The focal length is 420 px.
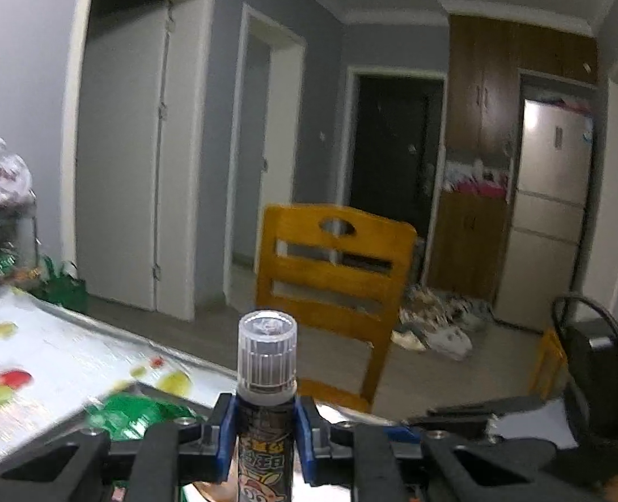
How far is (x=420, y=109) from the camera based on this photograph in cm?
385.5

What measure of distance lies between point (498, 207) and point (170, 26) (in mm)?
2870

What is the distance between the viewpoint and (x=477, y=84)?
3.31 m

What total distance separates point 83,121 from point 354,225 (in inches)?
89.70

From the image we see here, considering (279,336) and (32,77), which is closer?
(279,336)

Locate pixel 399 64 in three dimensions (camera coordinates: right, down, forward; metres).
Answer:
(0.921, -1.850, 3.822)

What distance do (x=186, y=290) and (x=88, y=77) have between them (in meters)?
1.62

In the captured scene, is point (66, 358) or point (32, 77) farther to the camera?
point (32, 77)

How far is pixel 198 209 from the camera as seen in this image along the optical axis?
249.7 centimetres

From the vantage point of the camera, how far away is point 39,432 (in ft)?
1.06

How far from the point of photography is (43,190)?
4.910 ft

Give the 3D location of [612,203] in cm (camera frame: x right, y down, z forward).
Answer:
(225.0, -42.8, 252.7)

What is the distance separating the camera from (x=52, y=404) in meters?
0.37

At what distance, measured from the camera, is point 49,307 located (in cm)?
57.7

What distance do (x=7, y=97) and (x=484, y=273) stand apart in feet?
11.76

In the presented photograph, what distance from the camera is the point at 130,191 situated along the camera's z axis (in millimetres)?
2488

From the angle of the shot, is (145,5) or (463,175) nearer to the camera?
(145,5)
